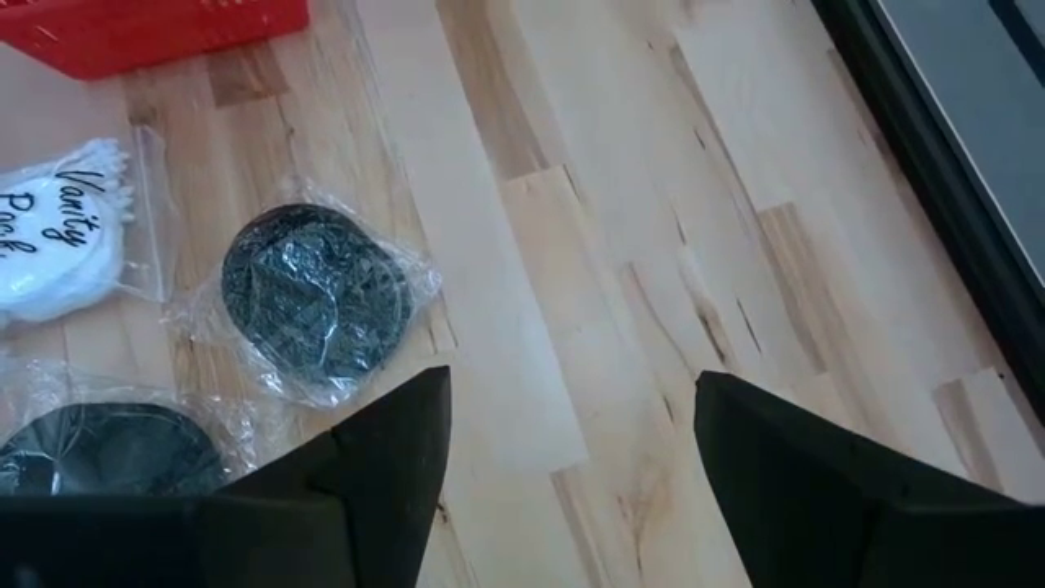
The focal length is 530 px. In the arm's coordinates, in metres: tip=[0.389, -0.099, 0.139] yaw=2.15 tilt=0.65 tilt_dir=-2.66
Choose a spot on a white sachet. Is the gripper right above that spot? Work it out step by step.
White sachet: pixel (57, 229)
Going straight down, the gripper lands at: (522, 425)
Offset right in the picture ≈ -0.208 m
Offset up in the picture ≈ 0.081 m
Picture right, in the arm's axes = (cos(yaw), sin(yaw)) = (cos(2.15), sin(2.15)) = (-0.547, 0.837)
Picture up, in the arm's axes = (-sin(yaw), cos(yaw)) = (-0.837, -0.547)
Move = offset right × picture right + offset up × picture up = -0.208 × (-0.547, 0.837) + 0.081 × (-0.837, -0.547) = (0.046, -0.218) m
Goal = tip + move = (0.389, -0.099) + (0.046, -0.218) = (0.435, -0.317) m
Distance to move = √(0.046² + (-0.218)²) = 0.223 m
Lined up (within 0.02 m)? 0.223 ≥ 0.02, so no
